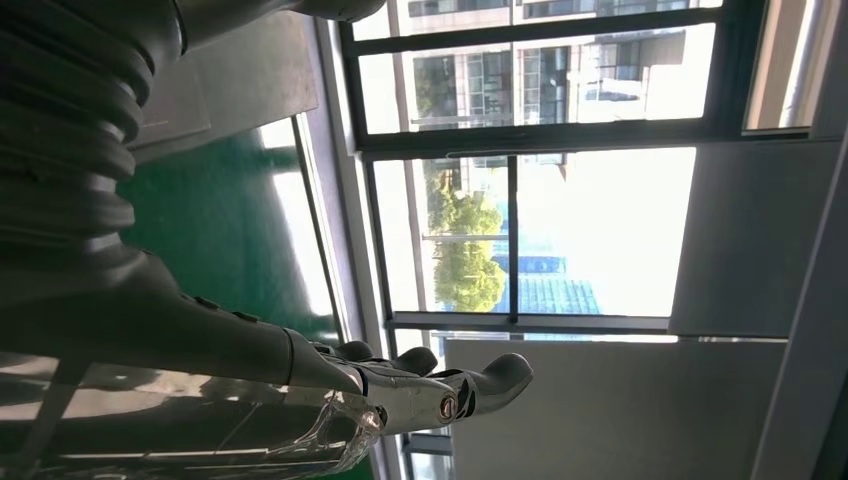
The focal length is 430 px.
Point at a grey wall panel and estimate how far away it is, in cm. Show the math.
Position in the image: (740, 229)
Endpoints: (737, 335), (768, 142)
Size in pixels = √((768 - 737)² + (335 - 142)²) = 195 px
Actual size ≈ 70.0 cm
Depth = focal length × actual size / size in pixels = 430 × 70.0 / 195 = 154.4 cm
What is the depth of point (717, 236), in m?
1.532
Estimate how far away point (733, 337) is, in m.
1.593
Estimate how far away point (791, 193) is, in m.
1.433
